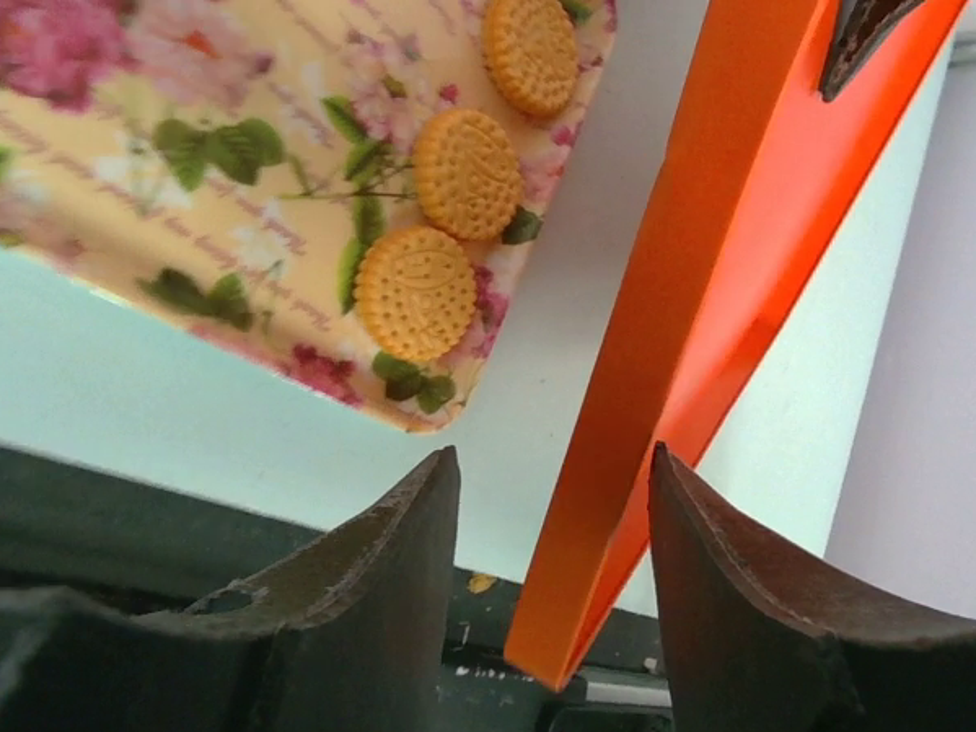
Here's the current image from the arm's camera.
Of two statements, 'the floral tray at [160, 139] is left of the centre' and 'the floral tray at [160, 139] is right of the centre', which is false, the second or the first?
The second.
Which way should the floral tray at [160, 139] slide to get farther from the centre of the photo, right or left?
Left.
